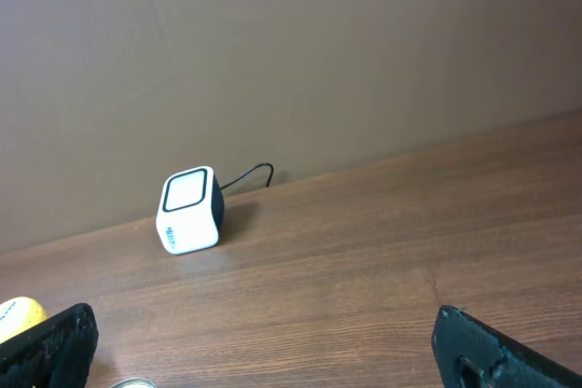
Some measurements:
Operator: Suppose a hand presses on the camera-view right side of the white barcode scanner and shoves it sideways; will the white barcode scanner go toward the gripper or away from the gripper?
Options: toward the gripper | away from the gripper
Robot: away from the gripper
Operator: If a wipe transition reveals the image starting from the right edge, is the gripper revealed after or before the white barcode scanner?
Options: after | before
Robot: before
